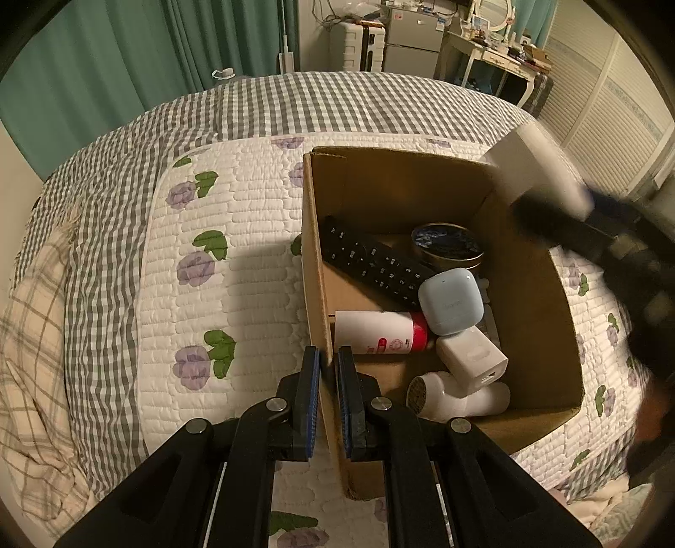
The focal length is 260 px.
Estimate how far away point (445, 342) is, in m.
0.188
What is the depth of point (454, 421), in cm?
6.6
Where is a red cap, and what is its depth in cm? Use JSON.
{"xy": [419, 331], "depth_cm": 19.3}
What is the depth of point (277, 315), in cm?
23.0
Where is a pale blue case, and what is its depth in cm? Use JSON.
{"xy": [450, 302], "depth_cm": 17.9}
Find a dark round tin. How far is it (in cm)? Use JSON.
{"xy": [447, 247], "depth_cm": 21.9}
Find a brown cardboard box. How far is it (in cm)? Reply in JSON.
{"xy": [314, 270], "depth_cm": 13.8}
